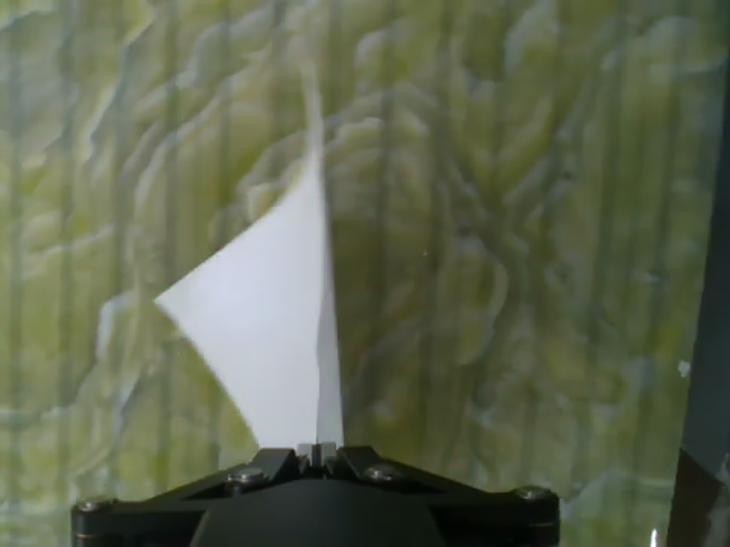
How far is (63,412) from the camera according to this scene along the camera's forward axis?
21.11 inches

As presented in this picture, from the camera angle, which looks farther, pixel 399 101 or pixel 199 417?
pixel 199 417

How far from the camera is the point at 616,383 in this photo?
1.718 ft

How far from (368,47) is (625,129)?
0.19 meters

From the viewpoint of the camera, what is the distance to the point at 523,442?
1.743ft

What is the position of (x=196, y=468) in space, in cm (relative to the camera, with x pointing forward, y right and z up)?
(54.0, -13.3, -15.5)

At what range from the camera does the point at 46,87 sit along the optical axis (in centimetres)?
50.7

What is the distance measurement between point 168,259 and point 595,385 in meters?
0.34

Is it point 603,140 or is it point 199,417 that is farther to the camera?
point 199,417

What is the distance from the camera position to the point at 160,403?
0.53 metres

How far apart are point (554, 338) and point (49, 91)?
421 mm

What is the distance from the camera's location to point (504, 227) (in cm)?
51.1

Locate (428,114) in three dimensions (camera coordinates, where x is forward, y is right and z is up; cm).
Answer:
(50.2, 4.6, 11.6)

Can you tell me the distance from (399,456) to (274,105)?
28.4cm

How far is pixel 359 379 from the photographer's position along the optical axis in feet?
1.74

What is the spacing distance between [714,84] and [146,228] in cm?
42.3

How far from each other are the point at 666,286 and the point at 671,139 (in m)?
0.11

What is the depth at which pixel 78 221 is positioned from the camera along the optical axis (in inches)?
20.40

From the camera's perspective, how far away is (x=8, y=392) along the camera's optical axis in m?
0.54

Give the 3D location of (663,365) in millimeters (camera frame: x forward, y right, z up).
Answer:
(521, 219, -68)
